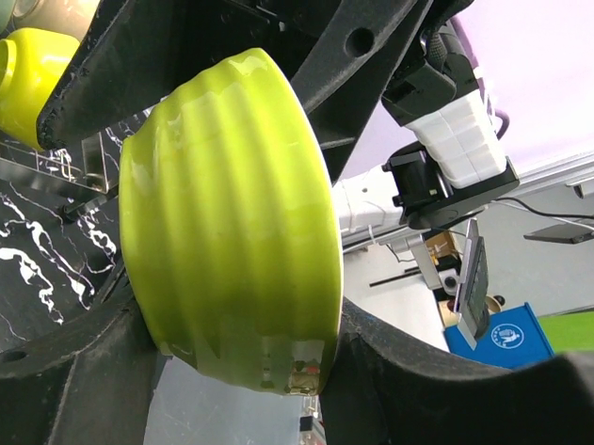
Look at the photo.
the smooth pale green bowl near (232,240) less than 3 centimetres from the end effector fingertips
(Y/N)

N

